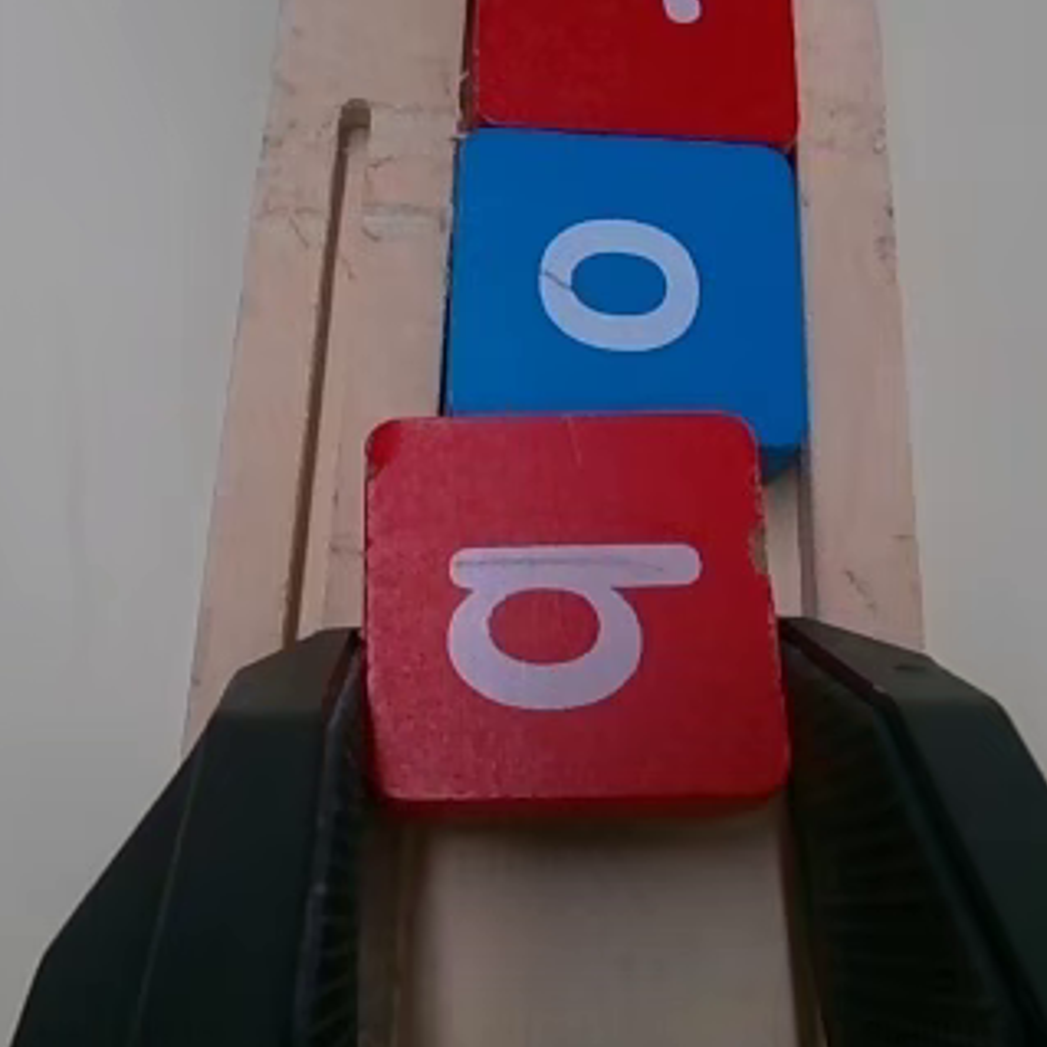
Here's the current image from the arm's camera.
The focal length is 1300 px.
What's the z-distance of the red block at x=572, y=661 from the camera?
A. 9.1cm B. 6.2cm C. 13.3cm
A
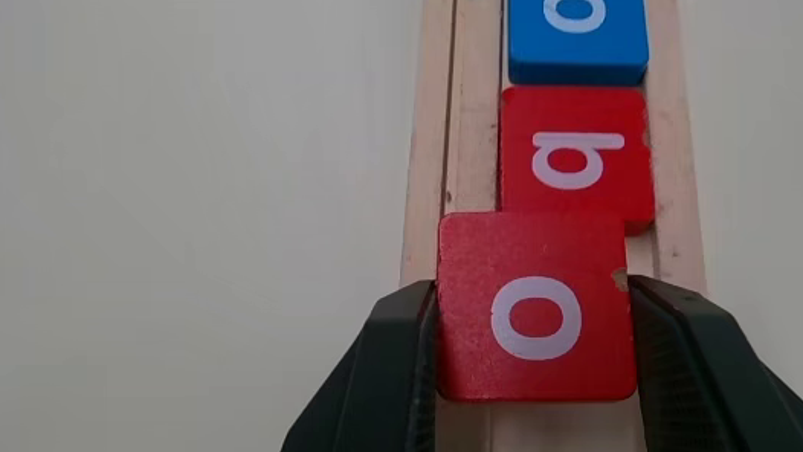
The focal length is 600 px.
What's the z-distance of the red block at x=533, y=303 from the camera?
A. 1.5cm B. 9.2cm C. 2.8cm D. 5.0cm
B
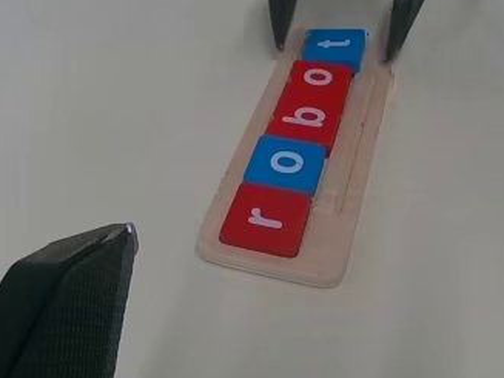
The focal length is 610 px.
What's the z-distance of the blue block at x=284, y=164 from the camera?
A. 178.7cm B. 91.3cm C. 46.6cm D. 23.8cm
D
